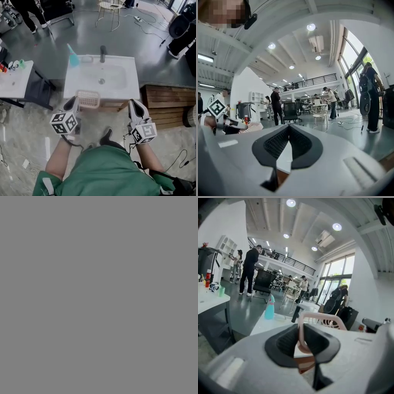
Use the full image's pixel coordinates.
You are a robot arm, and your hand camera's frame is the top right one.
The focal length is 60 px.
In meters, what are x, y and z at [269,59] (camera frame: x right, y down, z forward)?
(-2.666, -4.010, 4.960)

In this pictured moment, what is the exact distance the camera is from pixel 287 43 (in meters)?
3.607

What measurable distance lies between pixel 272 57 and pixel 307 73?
410.1cm

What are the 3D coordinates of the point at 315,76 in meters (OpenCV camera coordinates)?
(2.132, -2.280, 5.842)

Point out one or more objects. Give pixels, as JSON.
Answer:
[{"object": "dish", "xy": [250, 127]}]

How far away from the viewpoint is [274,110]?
2288mm

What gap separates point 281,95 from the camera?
7.007 m

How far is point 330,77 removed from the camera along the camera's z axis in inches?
206.23

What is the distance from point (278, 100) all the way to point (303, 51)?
203.37 inches

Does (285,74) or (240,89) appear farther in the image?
(285,74)

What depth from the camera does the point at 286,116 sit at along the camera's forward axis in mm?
2048

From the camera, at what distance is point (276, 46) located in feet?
11.979

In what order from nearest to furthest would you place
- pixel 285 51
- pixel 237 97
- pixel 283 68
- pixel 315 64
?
pixel 237 97
pixel 285 51
pixel 315 64
pixel 283 68

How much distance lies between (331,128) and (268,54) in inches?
268.28

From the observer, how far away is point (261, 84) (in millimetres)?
3755

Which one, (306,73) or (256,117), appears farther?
(306,73)

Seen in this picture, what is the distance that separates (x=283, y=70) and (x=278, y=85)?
8.988 feet

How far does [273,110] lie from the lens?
2290 millimetres
